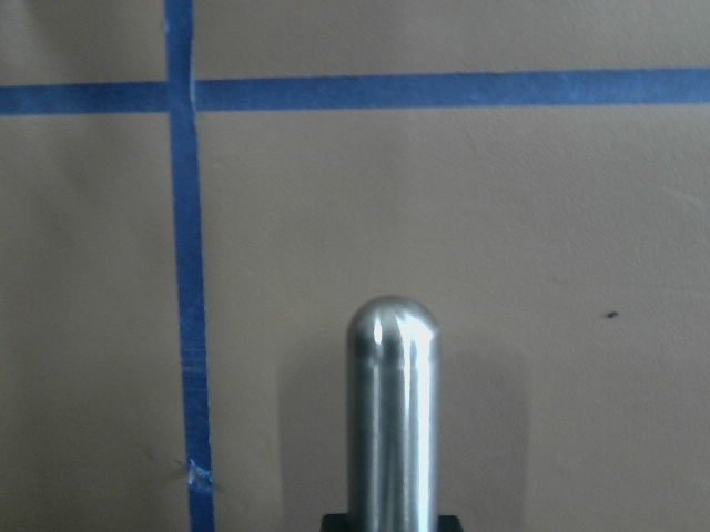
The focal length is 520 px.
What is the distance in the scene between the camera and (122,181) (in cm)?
17.5

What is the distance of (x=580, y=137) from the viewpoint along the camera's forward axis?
6.00 inches

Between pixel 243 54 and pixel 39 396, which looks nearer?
pixel 243 54

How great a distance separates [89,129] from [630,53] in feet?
0.562

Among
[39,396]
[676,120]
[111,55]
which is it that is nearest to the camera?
[676,120]

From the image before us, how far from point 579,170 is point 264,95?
3.92 inches

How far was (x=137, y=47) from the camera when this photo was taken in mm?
167

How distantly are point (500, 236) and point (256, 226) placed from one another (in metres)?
0.079

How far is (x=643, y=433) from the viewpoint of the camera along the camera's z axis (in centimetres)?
16.4

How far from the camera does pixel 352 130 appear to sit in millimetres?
161

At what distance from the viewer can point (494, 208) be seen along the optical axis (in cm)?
15.9

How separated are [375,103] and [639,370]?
0.383 feet

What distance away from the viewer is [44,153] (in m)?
0.178

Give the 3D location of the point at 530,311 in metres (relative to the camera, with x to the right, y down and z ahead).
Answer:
(0.055, 0.014, 0.163)

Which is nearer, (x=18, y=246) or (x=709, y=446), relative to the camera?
(x=709, y=446)

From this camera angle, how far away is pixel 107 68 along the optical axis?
6.68 inches

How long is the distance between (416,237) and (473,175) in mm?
26

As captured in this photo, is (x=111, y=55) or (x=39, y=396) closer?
(x=111, y=55)

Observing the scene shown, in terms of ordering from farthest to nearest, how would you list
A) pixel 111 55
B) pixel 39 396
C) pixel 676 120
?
pixel 39 396 → pixel 111 55 → pixel 676 120

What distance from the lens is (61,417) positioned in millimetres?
194

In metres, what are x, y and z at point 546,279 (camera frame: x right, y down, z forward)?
(0.059, 0.003, 0.160)

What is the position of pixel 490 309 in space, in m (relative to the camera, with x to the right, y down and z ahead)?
(0.043, 0.013, 0.164)

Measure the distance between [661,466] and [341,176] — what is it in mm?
138
